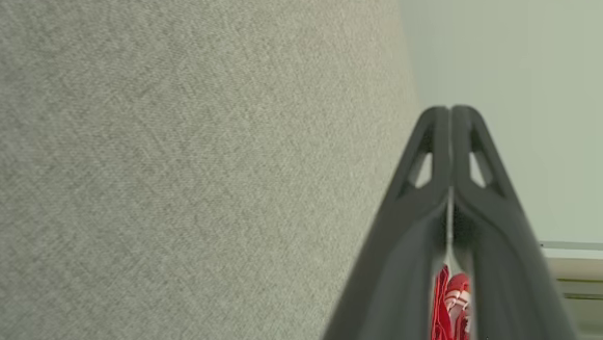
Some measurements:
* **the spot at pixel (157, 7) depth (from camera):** 17.4 cm
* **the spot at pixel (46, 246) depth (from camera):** 16.0 cm
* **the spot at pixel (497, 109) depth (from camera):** 81.2 cm
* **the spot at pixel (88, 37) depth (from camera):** 15.7 cm
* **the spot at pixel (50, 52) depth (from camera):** 14.9 cm
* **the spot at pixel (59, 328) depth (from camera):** 16.8 cm
